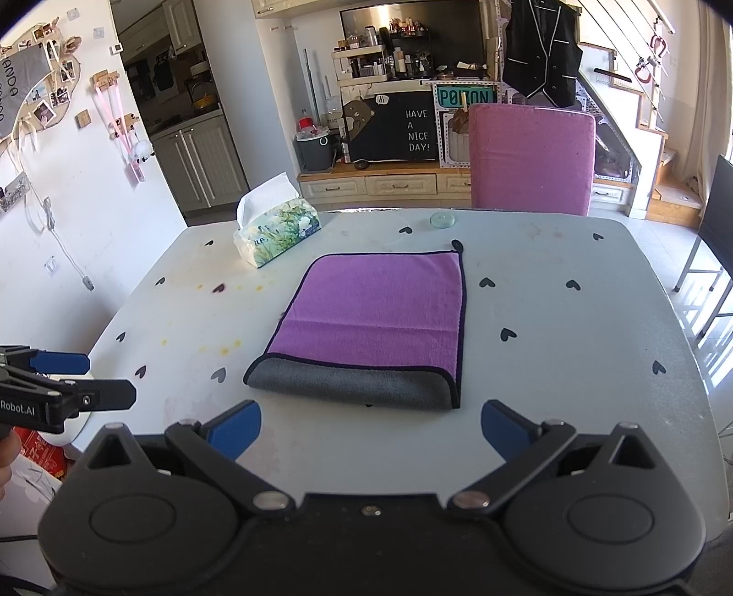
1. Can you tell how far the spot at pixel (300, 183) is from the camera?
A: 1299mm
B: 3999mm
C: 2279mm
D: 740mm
C: 2279mm
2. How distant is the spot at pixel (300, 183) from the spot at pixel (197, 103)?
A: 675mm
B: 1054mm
B: 1054mm
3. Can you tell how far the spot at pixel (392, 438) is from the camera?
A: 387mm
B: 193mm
A: 387mm
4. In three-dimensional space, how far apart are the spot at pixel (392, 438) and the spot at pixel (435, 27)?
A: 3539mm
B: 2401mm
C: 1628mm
B: 2401mm
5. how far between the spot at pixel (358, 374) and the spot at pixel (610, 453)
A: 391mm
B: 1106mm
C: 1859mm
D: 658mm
A: 391mm
